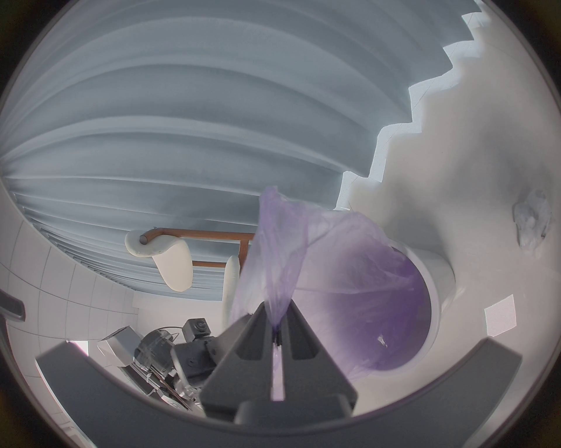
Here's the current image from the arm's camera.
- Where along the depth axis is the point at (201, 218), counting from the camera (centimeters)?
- 58.7 cm, roughly.
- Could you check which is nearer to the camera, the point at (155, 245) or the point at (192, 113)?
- The nearer one is the point at (192, 113).
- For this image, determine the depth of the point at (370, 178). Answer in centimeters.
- I'd estimate 48.3 cm.
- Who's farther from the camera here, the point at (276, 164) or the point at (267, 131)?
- That's the point at (276, 164).
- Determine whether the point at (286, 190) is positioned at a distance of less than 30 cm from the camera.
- No.
